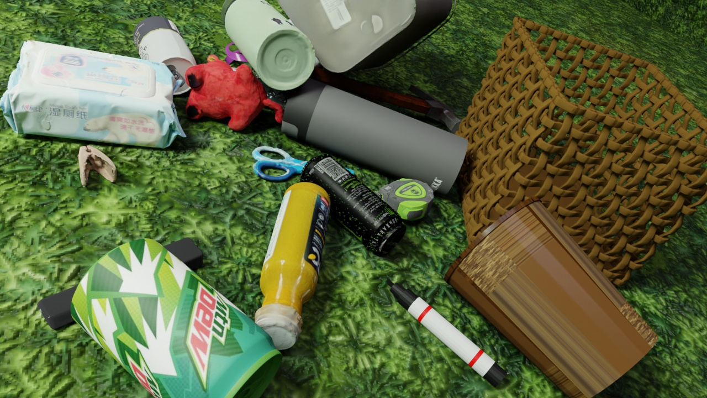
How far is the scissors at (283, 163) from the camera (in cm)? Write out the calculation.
Edge pixels: (253, 151), (301, 173)
True span parallel to the image plane ~ 6.8 cm
Apparent span = sqrt((301 - 253)**2 + (173 - 151)**2) = 53 px
Focal length ~ 510 px
Depth = focal length * true span / apparent span = 510 * 6.8 / 53 = 65.4 cm
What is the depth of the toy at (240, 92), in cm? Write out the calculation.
Edge pixels: (186, 82), (283, 108)
True span parallel to the image plane ~ 13.3 cm
Apparent span = sqrt((283 - 186)**2 + (108 - 82)**2) = 100 px
Depth = focal length * true span / apparent span = 510 * 13.3 / 100 = 67.8 cm
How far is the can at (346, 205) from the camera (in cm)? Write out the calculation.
Edge pixels: (308, 160), (397, 244)
True span parallel to the image plane ~ 14.1 cm
Apparent span = sqrt((397 - 308)**2 + (244 - 160)**2) = 122 px
Depth = focal length * true span / apparent span = 510 * 14.1 / 122 = 58.9 cm
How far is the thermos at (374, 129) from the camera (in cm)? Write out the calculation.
Edge pixels: (285, 103), (460, 170)
True span parallel to the image plane ~ 25.2 cm
Apparent span = sqrt((460 - 285)**2 + (170 - 103)**2) = 187 px
Depth = focal length * true span / apparent span = 510 * 25.2 / 187 = 68.7 cm
